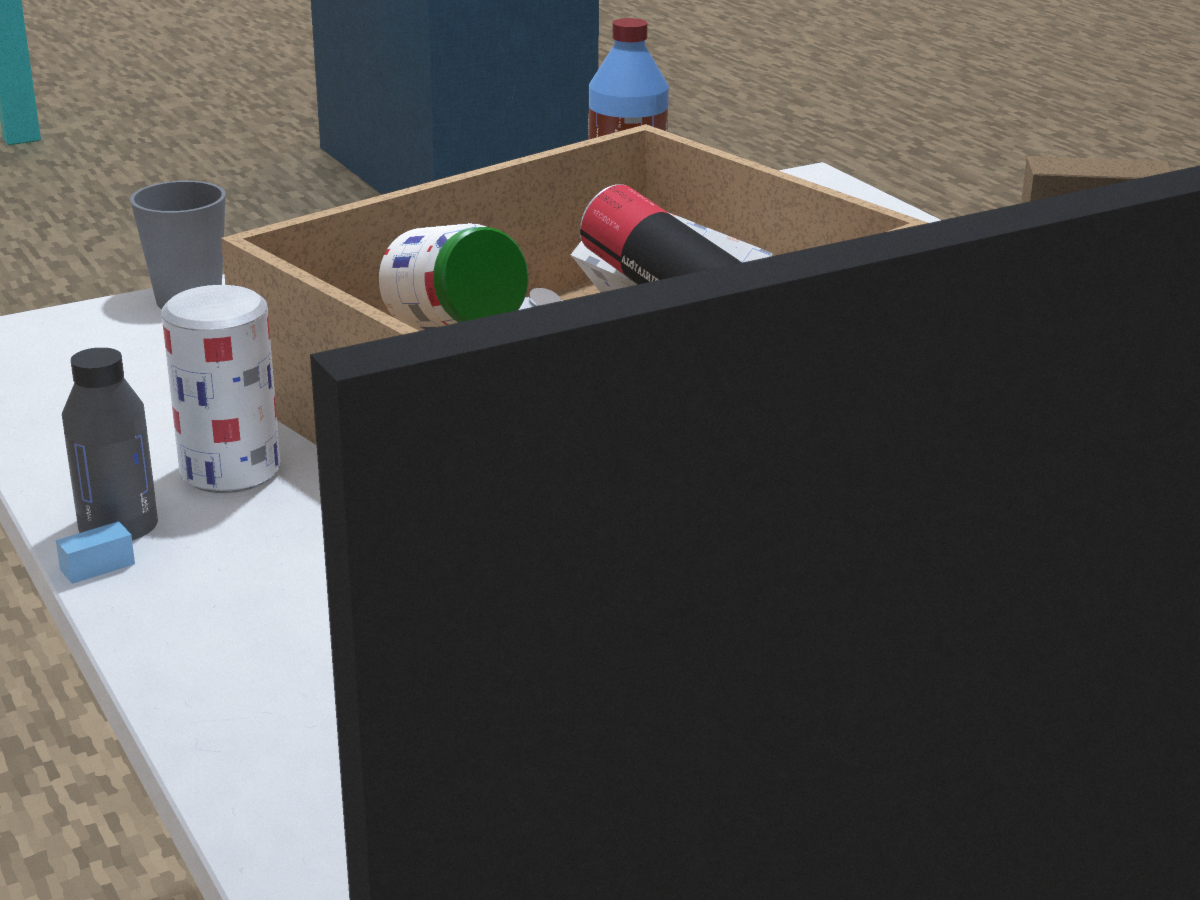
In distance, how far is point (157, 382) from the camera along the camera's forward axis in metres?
1.318

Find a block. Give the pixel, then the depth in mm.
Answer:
(95, 552), 1075 mm

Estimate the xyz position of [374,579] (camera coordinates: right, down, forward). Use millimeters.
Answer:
(-66, 38, 530)

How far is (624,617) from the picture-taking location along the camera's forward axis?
0.587m

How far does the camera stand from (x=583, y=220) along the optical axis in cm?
127.1

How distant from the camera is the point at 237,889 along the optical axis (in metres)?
0.840

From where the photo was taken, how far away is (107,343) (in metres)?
1.378

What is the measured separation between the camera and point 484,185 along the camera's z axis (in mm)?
1375

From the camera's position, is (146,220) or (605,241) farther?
(146,220)

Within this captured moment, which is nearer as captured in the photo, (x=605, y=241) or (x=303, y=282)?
(x=303, y=282)

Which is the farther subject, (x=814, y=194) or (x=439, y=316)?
(x=814, y=194)

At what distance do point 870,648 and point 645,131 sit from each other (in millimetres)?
882

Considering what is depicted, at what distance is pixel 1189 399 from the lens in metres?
0.686

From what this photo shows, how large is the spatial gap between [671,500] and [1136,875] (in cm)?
36.4

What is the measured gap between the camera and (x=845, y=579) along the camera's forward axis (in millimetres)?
632

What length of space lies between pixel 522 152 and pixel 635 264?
7.546ft

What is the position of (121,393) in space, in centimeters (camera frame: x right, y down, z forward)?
(-28.8, -3.4, 108.6)

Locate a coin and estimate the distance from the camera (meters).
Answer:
(543, 296), 1.360 meters

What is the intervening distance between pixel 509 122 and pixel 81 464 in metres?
2.443
